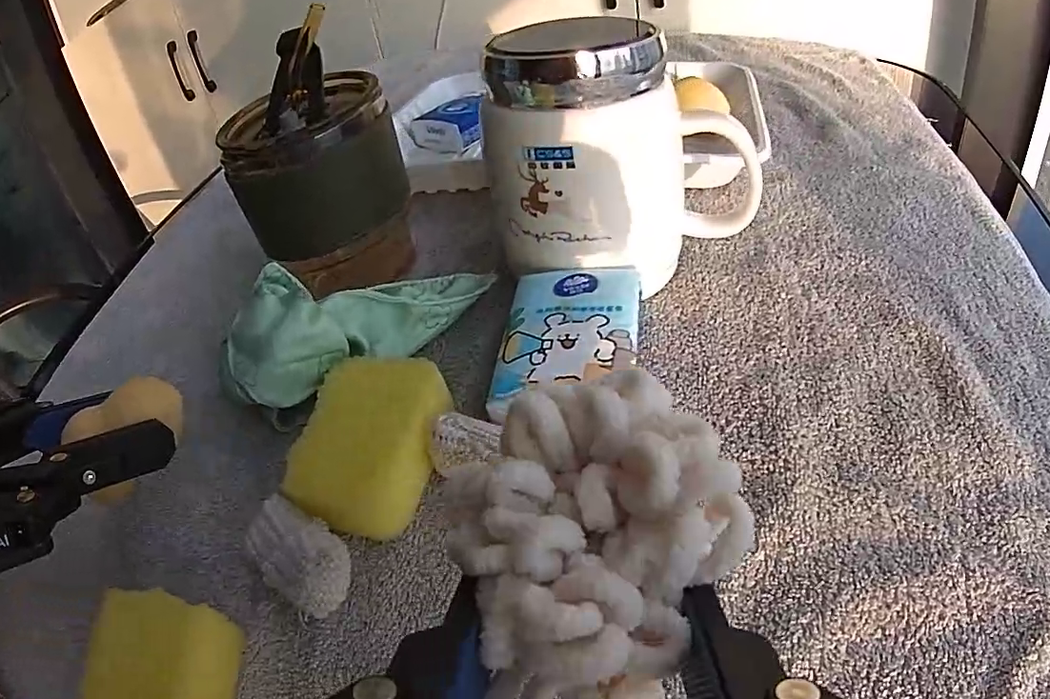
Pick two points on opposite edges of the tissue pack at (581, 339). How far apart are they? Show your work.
Physical size ≈ 5.2 cm
Opposite edges: (501, 343), (638, 337)
Size in the image = sqrt((638 - 501)^2 + (343 - 337)^2) = 137 px
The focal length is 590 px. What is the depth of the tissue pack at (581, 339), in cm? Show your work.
Depth = focal length * physical size / size in the image = 590 * 5.2 / 137 = 22.4 cm
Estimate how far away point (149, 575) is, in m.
0.200
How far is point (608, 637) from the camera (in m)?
0.098
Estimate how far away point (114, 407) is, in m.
0.169
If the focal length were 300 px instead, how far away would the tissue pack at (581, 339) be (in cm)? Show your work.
Depth = focal length * physical size / size in the image = 300 * 5.2 / 137 = 11.4 cm
